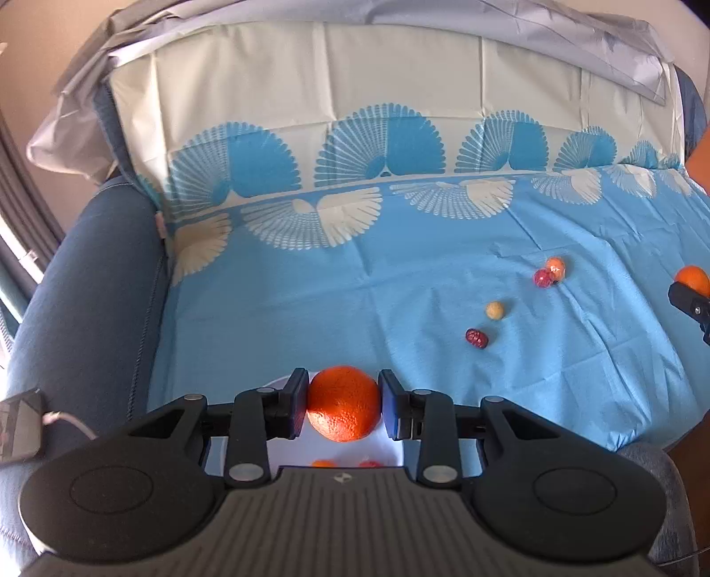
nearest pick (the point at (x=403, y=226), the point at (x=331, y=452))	point at (x=331, y=452)
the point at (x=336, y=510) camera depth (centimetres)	5
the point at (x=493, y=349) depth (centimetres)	40
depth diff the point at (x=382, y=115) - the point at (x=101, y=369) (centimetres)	24
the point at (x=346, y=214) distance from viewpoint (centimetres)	59
